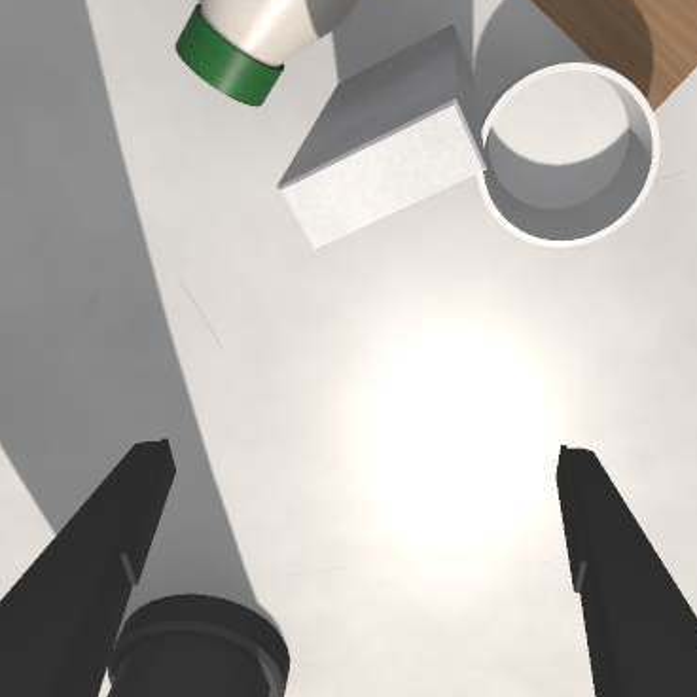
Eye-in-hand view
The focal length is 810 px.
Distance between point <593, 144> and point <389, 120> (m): 0.123 m
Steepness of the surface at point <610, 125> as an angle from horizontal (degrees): 0°
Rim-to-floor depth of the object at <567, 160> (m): 0.024 m
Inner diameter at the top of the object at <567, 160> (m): 0.053 m
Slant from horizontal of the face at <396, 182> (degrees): 0°
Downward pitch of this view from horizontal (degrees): 61°
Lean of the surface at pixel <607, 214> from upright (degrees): 5°
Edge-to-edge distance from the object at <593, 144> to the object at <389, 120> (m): 0.008 m
